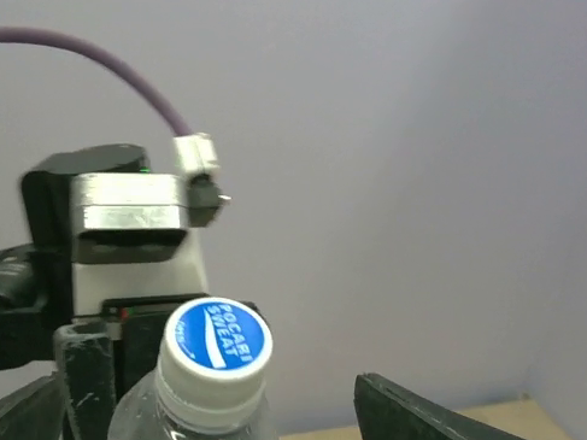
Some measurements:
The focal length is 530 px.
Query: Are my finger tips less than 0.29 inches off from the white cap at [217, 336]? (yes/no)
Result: No.
